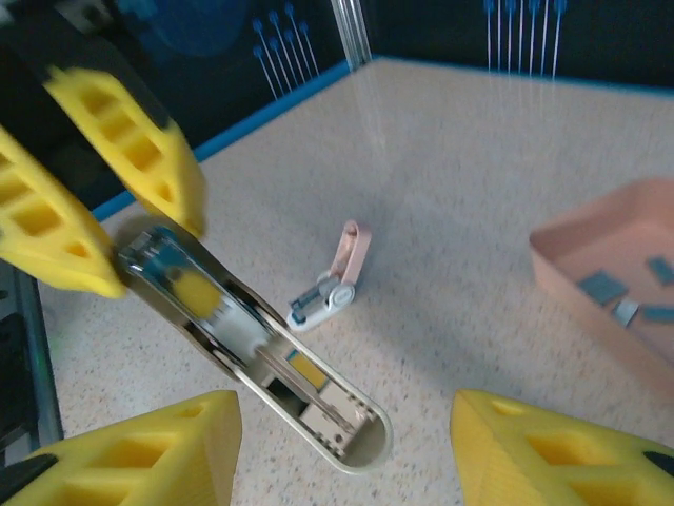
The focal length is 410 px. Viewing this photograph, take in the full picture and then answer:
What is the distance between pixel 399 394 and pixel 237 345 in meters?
0.194

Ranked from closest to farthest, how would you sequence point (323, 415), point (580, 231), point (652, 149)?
point (323, 415) < point (580, 231) < point (652, 149)

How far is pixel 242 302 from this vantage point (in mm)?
142

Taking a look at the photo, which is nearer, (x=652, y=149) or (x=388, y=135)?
(x=652, y=149)

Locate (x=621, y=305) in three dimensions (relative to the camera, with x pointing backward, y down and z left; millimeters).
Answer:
(-299, 35, -207)

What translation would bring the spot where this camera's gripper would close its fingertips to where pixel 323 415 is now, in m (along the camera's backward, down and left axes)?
(-0.041, 0.017, 0.006)

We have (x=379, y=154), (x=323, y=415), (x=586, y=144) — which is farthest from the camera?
(x=379, y=154)

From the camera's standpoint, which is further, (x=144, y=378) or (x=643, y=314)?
(x=144, y=378)

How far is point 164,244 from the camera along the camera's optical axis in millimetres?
133

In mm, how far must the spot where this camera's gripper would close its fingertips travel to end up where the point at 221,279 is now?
69

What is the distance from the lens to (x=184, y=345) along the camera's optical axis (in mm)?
399

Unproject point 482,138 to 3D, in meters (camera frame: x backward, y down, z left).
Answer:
(-0.512, -0.148, -0.180)

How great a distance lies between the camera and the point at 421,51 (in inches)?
30.29

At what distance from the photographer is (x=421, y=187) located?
47.6cm

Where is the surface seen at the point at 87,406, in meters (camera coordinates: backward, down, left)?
(-0.377, 0.138, 0.232)

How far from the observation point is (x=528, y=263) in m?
0.356

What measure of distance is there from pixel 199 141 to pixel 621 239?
2.269 ft

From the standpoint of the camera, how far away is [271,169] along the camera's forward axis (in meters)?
0.612

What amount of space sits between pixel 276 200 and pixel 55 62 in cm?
41.0

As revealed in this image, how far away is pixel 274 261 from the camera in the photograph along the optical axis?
1.489ft

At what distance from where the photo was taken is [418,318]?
1.135 ft

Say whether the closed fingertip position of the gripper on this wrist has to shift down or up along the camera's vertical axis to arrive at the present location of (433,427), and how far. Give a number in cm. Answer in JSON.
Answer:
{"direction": "down", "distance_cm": 8.1}

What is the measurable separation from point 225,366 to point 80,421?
0.314m

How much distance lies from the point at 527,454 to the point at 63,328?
54.0cm

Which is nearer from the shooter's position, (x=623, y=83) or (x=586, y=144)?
(x=586, y=144)

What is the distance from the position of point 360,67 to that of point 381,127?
0.282m

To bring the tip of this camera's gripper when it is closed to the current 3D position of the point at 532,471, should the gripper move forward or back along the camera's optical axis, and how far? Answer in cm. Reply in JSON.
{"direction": "back", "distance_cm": 3.6}
